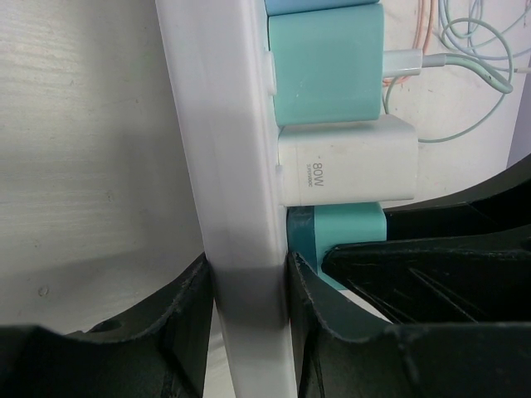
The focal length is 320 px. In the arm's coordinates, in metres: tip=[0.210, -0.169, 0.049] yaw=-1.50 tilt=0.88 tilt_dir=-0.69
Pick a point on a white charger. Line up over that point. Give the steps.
White charger: at (357, 162)
Going straight down, the gripper lands at: (204, 230)
Offset right in the image ≈ 0.026 m
Offset up in the image ≈ 0.044 m
Image right, in the arm's axes = (cos(yaw), sin(yaw)) = (cos(-1.50), sin(-1.50)) = (0.071, -0.997)
Image up, in the arm's axes = (-sin(yaw), cos(yaw)) = (0.997, 0.071)
Move = offset right × image right + offset up × image up = 0.026 × (0.071, -0.997) + 0.044 × (0.997, 0.071) = (0.046, -0.023) m
Target = tip + move = (0.210, -0.169) + (0.046, -0.023) = (0.256, -0.192) m
Distance to move = √(0.046² + (-0.023)²) = 0.051 m
Lined up before the move (within 0.02 m)? 0.051 ≥ 0.02, so no
